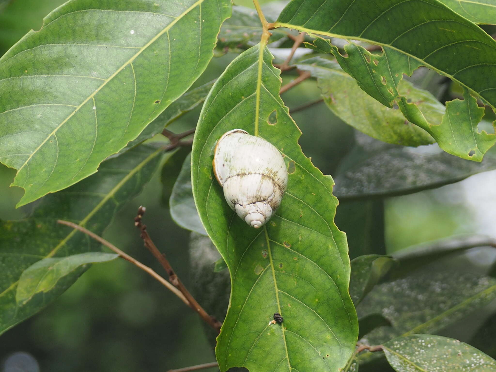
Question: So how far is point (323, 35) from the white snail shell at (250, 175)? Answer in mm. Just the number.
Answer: 66

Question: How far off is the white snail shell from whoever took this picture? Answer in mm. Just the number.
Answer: 240

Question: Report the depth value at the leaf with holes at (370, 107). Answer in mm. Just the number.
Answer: 299

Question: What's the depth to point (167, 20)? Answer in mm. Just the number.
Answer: 239

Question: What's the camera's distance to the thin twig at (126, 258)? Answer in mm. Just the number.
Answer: 279

